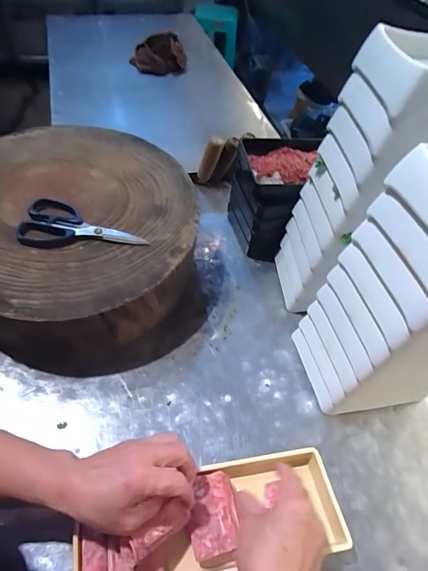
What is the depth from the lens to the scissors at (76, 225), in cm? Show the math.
Edges: (18, 241), (148, 242)
True span across the line of sight ≈ 19.0 cm
Apparent span = √((148 − 18)² + (242 − 241)²) = 130 px
Focal length ≈ 360 px
Depth = focal length × true span / apparent span = 360 × 19.0 / 130 = 52.6 cm
